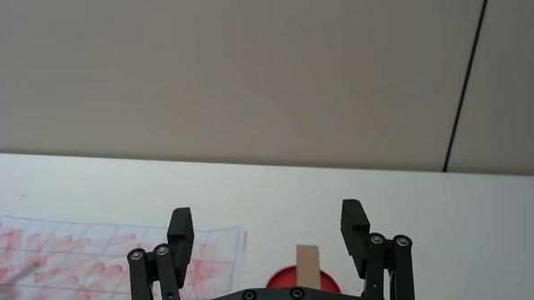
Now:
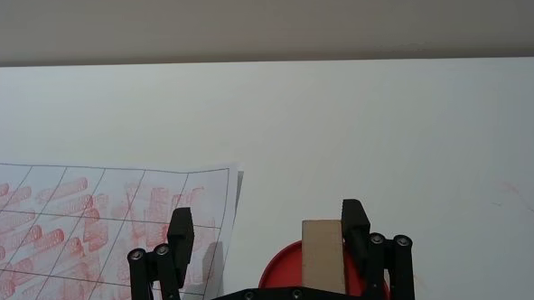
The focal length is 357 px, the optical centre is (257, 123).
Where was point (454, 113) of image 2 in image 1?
[375, 201]
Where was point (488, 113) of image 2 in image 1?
[394, 202]
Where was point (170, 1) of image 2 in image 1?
[198, 119]
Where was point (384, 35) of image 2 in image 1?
[333, 152]
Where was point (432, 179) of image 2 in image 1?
hidden
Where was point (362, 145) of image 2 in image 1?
[321, 217]
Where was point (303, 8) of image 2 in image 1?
[284, 132]
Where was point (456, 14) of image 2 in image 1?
[374, 142]
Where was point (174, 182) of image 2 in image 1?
[200, 236]
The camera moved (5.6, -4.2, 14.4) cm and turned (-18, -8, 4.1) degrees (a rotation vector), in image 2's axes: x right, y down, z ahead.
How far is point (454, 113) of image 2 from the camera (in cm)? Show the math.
Match in image 1: (375, 201)
Lens distortion: small
With the camera's turn undone = (375, 201) rotated by (18, 8, -4.1) degrees = (433, 78)
Parallax in y = 78 − 113 = -35 px
Pixels from centre = 78 − 123 = -45 px
Depth = (focal length × move down − pixels from centre × move ahead) / parallax = (357 × (-4.2) − (-45) × 14.4) / (-35) = (-1499.4 − (-648)) / (-35) = -851.4 / (-35) = 24.3 cm
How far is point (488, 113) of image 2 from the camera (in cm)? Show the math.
Match in image 1: (394, 202)
Lens distortion: small
With the camera's turn undone = (394, 202) rotated by (18, 8, -4.1) degrees = (454, 77)
Parallax in y = 77 − 113 = -36 px
Pixels from centre = 77 − 123 = -46 px
Depth = (focal length × move down − pixels from centre × move ahead) / parallax = (357 × (-4.2) − (-46) × 14.4) / (-36) = (-1499.4 − (-662.4)) / (-36) = -837 / (-36) = 23.2 cm
